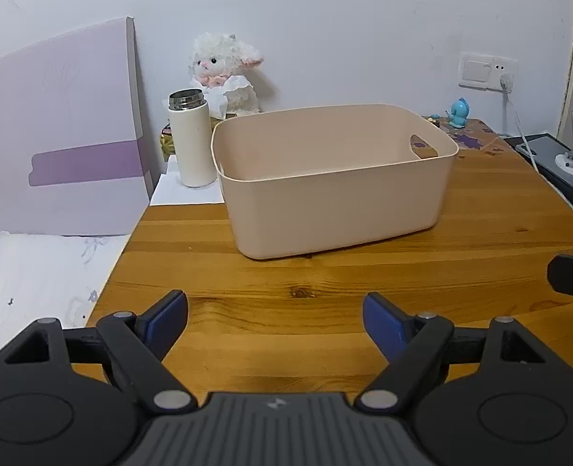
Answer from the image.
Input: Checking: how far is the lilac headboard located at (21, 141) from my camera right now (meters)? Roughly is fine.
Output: 0.73
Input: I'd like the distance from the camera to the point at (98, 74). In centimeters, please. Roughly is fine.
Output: 67
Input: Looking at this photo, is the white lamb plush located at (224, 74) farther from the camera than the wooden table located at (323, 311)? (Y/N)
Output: Y
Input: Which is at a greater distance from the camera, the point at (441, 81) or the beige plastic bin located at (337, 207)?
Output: point at (441, 81)
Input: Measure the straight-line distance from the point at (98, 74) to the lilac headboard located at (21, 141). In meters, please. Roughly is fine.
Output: 0.32
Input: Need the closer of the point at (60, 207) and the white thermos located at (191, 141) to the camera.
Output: white thermos located at (191, 141)
